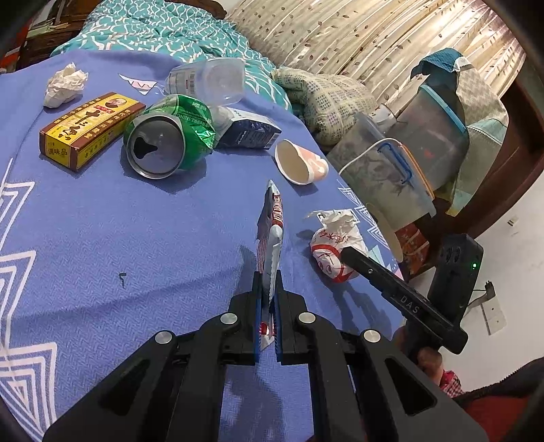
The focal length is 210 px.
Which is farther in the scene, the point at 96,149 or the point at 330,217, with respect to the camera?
the point at 330,217

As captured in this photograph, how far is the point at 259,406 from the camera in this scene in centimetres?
11.0

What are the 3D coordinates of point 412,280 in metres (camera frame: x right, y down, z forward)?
(1.062, 0.377, 1.220)

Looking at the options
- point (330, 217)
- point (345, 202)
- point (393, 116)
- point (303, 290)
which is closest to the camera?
point (303, 290)

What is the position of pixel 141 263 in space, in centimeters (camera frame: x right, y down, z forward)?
(-8.5, 2.4, 12.2)

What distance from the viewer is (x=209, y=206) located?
19.2 centimetres

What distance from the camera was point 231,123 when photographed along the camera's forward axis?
23.1 cm

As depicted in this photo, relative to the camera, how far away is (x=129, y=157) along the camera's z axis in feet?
0.462

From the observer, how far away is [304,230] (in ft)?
0.870

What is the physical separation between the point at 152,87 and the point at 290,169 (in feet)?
0.972

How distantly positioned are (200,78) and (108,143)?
0.389ft

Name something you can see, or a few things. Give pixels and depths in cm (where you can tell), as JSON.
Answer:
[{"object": "crushed green can", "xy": [167, 136], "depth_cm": 14.1}, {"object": "snack packet", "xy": [271, 234], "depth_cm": 8.9}, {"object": "yellow box", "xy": [88, 131]}, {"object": "tissue wad", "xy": [65, 85]}]

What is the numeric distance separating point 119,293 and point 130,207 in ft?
0.227

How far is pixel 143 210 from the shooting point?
0.144m

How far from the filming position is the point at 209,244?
167 mm

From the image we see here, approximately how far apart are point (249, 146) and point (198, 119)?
0.378 ft

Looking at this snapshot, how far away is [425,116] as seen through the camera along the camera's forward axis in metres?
0.510

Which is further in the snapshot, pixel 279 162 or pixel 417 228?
pixel 417 228
